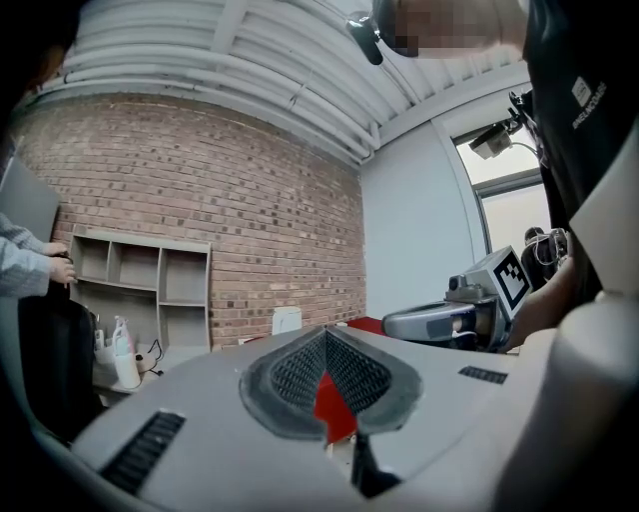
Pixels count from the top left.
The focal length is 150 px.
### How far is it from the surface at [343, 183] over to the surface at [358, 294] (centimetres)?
About 124 cm

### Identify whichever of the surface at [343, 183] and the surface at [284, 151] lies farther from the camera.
The surface at [343, 183]

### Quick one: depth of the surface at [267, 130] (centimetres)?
About 109 cm

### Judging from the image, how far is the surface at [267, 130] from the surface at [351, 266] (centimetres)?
About 154 cm

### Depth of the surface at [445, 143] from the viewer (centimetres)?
About 99 cm

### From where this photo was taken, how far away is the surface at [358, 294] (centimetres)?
About 154 cm

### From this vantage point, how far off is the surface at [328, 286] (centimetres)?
About 131 cm

